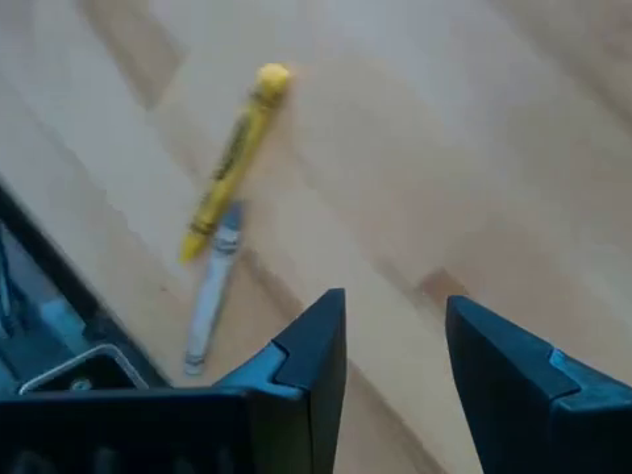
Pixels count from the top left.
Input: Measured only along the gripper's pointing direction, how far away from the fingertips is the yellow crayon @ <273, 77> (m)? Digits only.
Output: 0.067
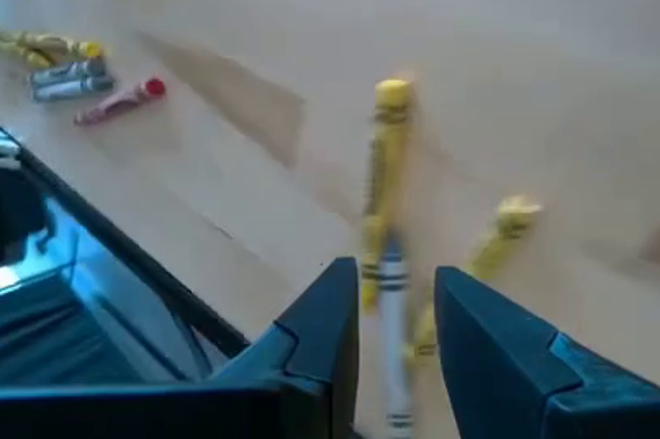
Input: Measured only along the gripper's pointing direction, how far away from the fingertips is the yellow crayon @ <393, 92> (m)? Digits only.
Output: 0.083
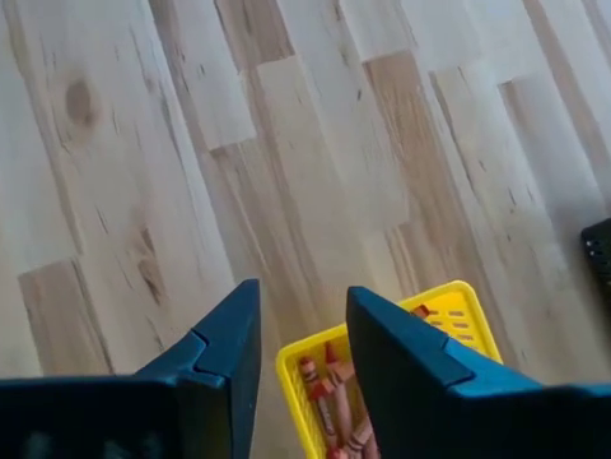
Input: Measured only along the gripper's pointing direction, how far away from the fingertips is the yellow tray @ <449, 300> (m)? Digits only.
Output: 0.104
